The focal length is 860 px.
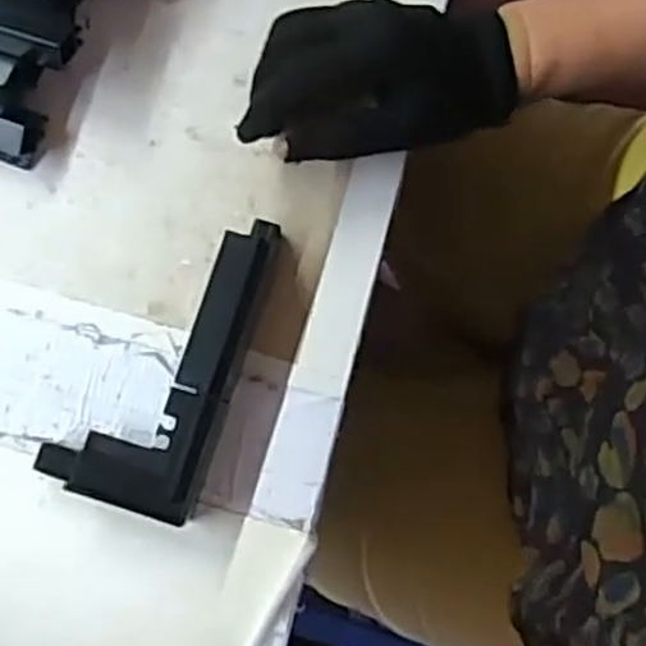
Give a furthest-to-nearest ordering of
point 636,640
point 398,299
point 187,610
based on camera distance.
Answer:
point 398,299 > point 187,610 > point 636,640

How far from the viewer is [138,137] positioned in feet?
1.506

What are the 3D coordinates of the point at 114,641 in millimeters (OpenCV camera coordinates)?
(-99, 149, 429)

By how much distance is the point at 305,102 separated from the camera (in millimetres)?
424

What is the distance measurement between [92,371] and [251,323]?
0.278ft

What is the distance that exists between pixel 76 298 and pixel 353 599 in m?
0.335

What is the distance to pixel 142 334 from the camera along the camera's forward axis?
1.470ft

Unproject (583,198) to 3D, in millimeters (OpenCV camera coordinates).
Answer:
(178, -85, 580)

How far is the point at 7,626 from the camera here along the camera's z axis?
0.429 meters

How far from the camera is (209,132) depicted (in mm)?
459

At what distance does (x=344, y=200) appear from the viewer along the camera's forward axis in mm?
449

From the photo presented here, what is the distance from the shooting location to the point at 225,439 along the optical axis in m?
0.444

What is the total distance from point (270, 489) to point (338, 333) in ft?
0.276

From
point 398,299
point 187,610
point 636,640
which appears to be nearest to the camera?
point 636,640

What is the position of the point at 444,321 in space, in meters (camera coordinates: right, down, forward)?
(0.097, -0.003, 0.688)

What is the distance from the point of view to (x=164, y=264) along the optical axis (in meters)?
0.452

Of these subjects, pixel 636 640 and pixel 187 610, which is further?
pixel 187 610

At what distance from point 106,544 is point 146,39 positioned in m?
0.267

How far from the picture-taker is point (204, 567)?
433 mm

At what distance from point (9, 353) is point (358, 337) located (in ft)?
0.590

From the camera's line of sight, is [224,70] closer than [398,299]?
Yes

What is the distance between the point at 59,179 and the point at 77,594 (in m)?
0.209
